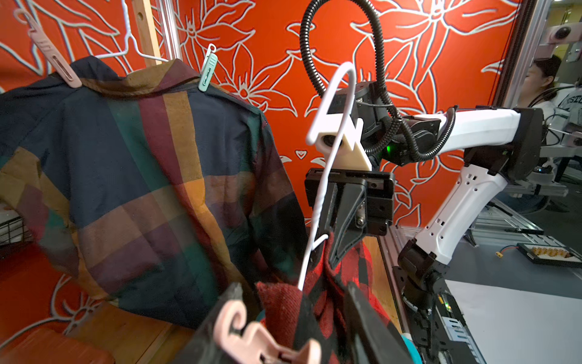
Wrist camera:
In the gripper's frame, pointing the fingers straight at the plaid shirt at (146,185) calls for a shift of 23.3 centimetres to the left and 6.9 centimetres down.
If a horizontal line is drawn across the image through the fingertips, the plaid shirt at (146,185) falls above it.
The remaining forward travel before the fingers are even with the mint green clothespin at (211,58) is 31.4 centimetres.
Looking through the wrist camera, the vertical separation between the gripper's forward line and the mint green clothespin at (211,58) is 9.8 centimetres up.
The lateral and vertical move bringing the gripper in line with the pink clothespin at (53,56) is 27.8 centimetres to the left and 9.7 centimetres up.
